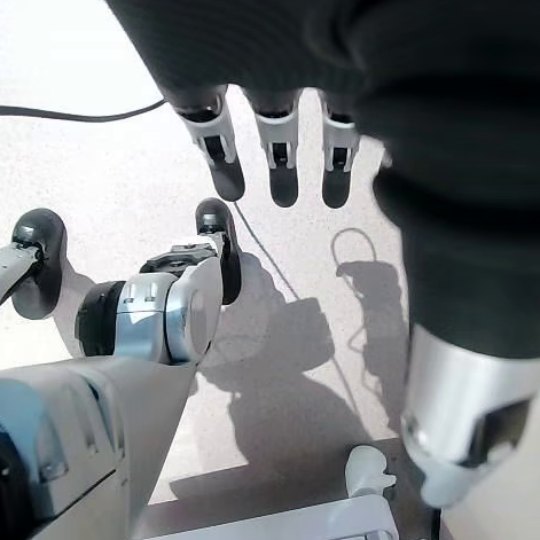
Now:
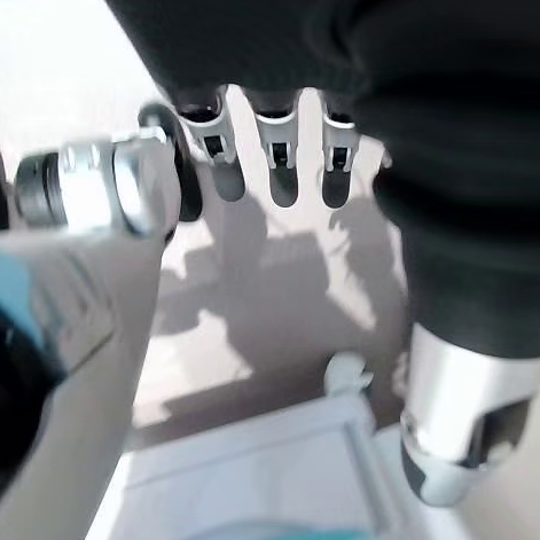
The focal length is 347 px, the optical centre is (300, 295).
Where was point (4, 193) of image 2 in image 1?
[61, 266]
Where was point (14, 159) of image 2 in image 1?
[80, 239]
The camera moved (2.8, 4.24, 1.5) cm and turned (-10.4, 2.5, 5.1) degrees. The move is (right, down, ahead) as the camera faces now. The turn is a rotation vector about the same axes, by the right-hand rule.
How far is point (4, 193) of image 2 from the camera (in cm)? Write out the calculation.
Match in image 1: (61, 266)
Lens distortion: too large to triangulate
Depth by eye ~ 55.4 cm
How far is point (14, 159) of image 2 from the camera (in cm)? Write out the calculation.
Match in image 1: (80, 239)
Lens distortion: too large to triangulate
Depth by eye ~ 54.9 cm
